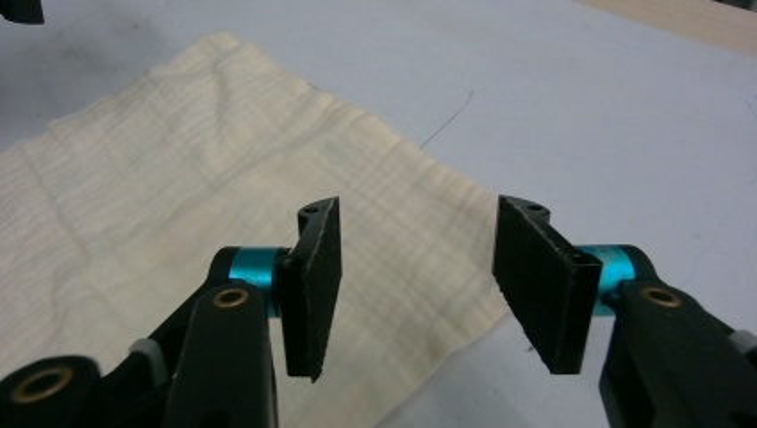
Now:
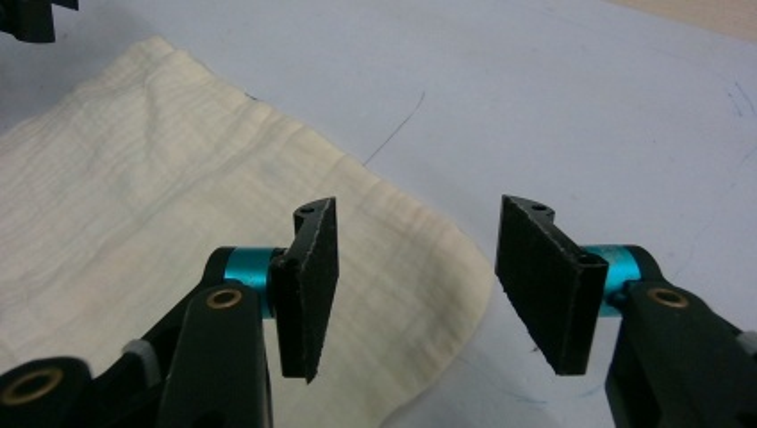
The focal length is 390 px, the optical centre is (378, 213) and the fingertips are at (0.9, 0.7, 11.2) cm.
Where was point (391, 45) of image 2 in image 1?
[442, 48]
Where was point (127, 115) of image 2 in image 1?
[199, 96]
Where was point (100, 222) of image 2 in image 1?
[176, 186]
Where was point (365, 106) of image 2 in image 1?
[419, 98]
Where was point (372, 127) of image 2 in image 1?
[426, 117]
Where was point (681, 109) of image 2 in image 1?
[704, 116]
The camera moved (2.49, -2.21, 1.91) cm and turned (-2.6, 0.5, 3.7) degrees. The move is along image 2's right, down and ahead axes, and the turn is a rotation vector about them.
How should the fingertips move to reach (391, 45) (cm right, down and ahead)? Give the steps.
Same point in image 1: (442, 48)
Lens distortion: small
With the camera's turn undone = (442, 48) rotated by (2.6, -0.5, -3.7) degrees = (428, 23)
Disparity in x = 428 - 391 = 37 px
Pixels from centre = 428 - 378 = 50 px
Depth = (focal length · move right - pixels from centre · move ahead) / disparity = (390 · 2.49 - 50 · 1.91) / 37 = (971.1 - 95.5) / 37 = 875.6 / 37 = 23.7 cm
Right of the camera = (x - centre x) · depth / focal length = (391 - 378) · 23.7 / 390 = 0.8 cm
Down from the camera = (y - centre y) · depth / focal length = (45 - 213) · 23.7 / 390 = -10.2 cm
From the fingertips = (right, down, depth) - fingertips = (0.8, -10.2, 23.7) - (0.9, 0.7, 11.2) = (-0.1, -10.9, 12.5) cm
Between the fingers? no
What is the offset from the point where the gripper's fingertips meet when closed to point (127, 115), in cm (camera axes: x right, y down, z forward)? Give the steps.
Same point in image 1: (199, 96)
Lens distortion: small
With the camera's turn undone = (199, 96) rotated by (2.6, -0.5, -3.7) degrees = (184, 88)
Disparity in x = 184 - 127 = 57 px
Pixels from centre = 184 - 378 = -194 px
Depth = (focal length · move right - pixels from centre · move ahead) / disparity = (390 · 2.49 - (-194) · 1.91) / 57 = (971.1 - (-370.54)) / 57 = 1341.64 / 57 = 23.5 cm
Right of the camera ≈ -15.3 cm
Down from the camera ≈ -6.0 cm
From the fingertips = (right, down, depth) - fingertips = (-15.3, -6.0, 23.5) - (0.9, 0.7, 11.2) = (-16.2, -6.7, 12.3) cm
Between the fingers? no
